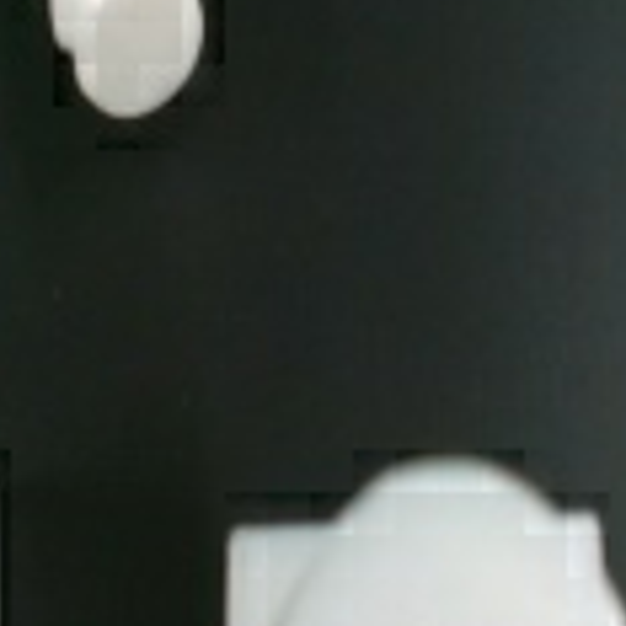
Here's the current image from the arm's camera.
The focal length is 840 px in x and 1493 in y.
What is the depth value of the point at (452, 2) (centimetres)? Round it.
Around 15 cm.

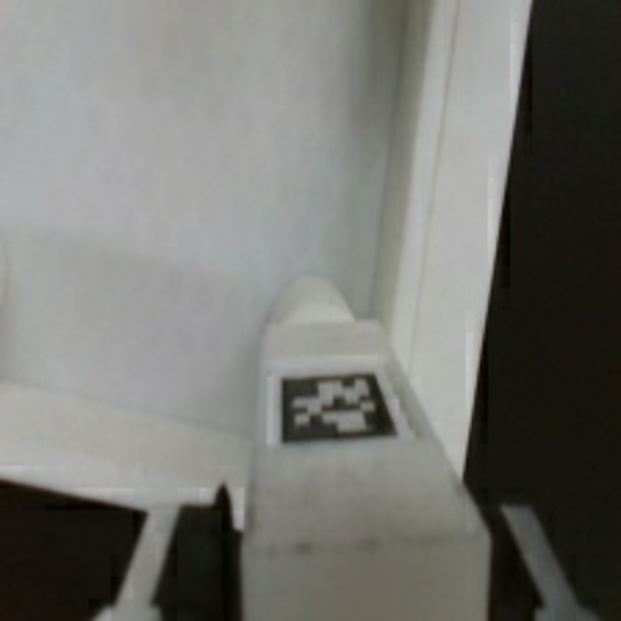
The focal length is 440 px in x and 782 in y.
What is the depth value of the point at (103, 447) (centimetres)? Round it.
Around 13 cm.

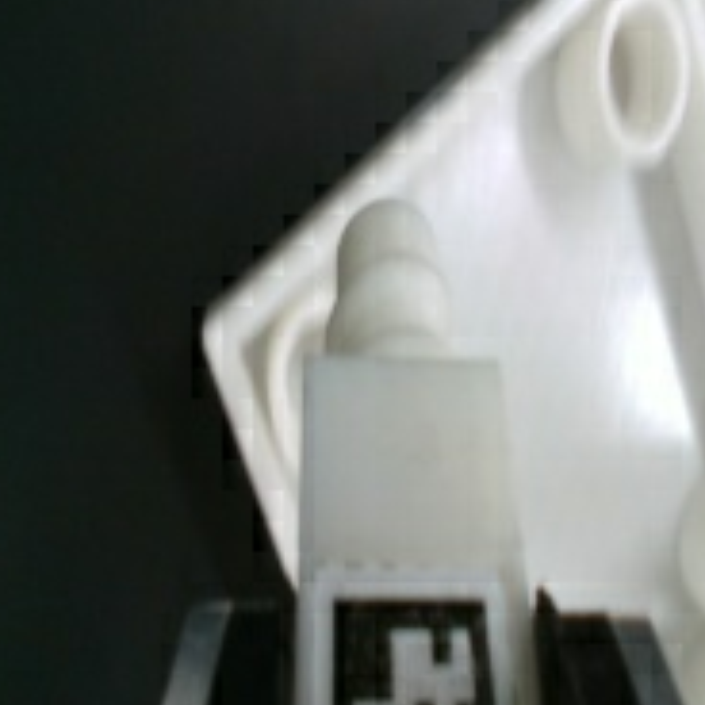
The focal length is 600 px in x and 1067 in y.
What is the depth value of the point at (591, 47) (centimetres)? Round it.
Around 19 cm.

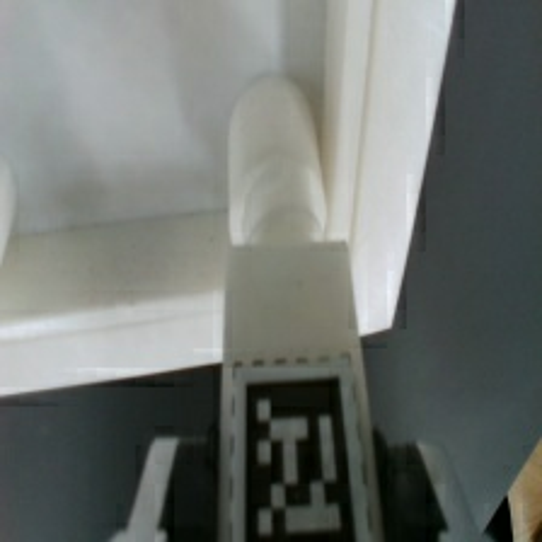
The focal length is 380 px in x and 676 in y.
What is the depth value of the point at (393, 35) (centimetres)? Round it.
Around 10 cm.

